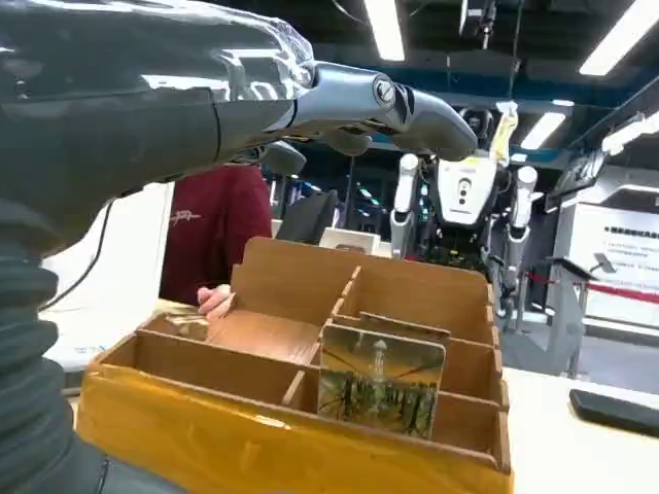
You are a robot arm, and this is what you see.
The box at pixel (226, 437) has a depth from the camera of 20.1 centimeters.
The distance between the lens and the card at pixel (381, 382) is 19.5 centimeters.
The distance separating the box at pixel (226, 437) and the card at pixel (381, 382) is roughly 7.4 centimeters.
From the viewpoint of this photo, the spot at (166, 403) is 20.8 centimeters away.
